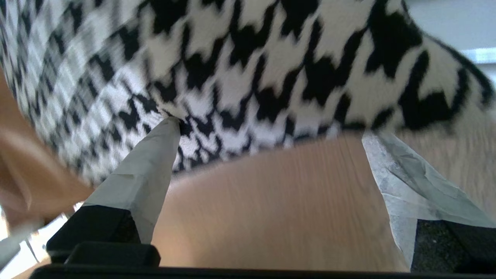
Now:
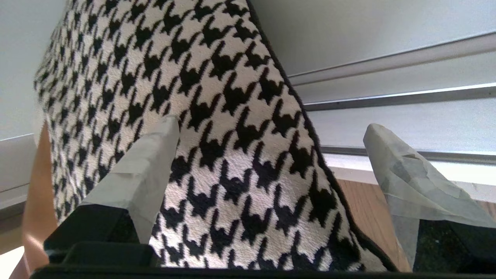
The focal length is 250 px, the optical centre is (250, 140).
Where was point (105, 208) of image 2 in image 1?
on the gripper
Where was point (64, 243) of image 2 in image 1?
on the gripper
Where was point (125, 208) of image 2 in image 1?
on the gripper
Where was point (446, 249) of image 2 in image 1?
on the gripper
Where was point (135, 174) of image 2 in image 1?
on the gripper
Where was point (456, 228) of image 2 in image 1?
on the gripper
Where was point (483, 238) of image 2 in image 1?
on the gripper
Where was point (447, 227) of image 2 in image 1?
on the gripper
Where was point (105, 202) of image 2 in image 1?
on the gripper
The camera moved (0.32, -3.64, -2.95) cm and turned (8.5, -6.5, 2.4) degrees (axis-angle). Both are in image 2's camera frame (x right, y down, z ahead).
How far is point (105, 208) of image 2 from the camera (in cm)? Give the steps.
Same point in image 1: it moves with the camera, so can't triangulate
Depth ≈ 7.3 cm
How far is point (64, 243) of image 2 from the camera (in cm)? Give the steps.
Same point in image 1: it moves with the camera, so can't triangulate
Depth ≈ 6.2 cm
